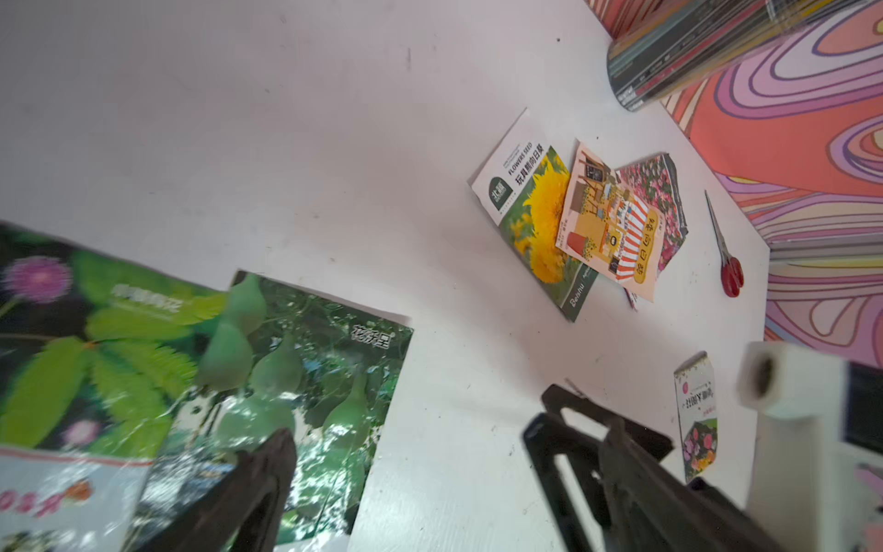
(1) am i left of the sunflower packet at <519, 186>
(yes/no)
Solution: yes
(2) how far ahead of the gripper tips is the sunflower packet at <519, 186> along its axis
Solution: 0.228 metres
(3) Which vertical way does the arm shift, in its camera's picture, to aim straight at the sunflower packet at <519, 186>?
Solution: up
